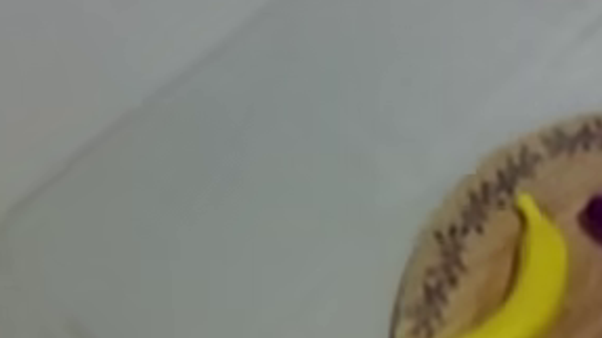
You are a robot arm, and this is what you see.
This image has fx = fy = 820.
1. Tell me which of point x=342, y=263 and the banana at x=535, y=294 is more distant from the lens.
point x=342, y=263
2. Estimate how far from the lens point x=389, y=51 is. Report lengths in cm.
63.1 cm
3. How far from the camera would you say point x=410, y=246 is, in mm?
547 mm
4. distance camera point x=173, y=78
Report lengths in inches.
25.7 in
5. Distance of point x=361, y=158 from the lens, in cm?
58.7 cm
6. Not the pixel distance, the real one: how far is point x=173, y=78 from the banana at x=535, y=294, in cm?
33.7 cm
